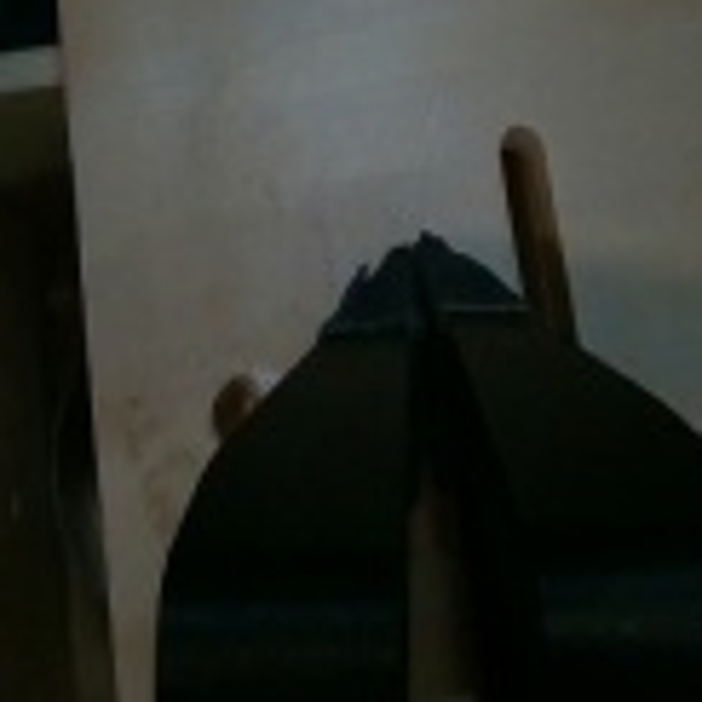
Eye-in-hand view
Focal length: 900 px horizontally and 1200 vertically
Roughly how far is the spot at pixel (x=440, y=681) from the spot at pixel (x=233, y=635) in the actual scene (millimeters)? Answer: 69
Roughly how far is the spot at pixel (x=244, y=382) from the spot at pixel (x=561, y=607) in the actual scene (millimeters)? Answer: 75
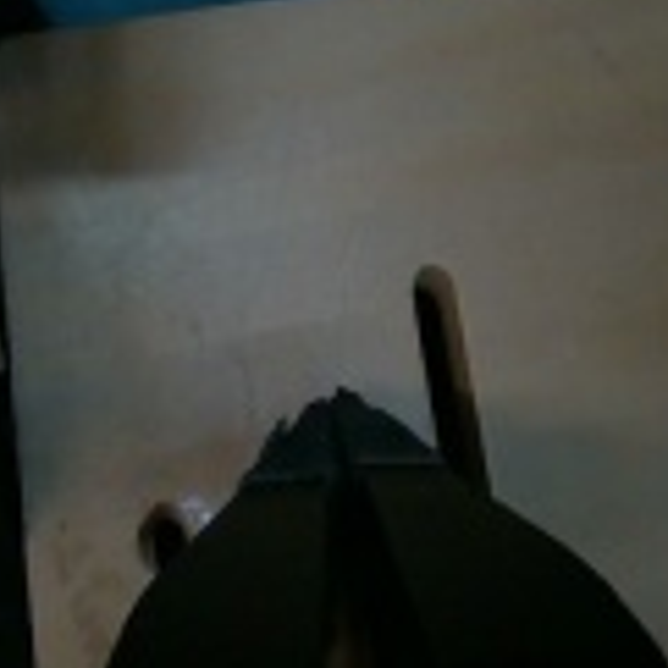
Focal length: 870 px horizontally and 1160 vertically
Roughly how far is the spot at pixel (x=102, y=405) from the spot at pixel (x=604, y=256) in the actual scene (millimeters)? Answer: 92
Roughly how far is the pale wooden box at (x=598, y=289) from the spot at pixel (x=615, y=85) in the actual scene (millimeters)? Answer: 31
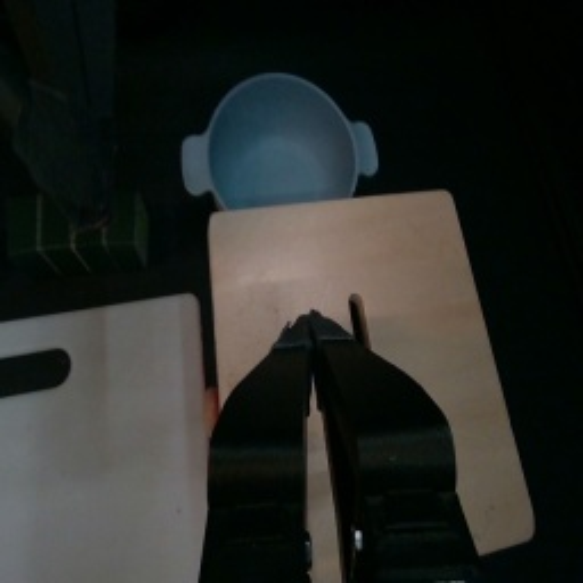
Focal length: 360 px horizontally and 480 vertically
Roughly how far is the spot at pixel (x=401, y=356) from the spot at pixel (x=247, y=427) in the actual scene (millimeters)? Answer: 147
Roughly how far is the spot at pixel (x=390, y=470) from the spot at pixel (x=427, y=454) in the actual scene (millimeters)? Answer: 8
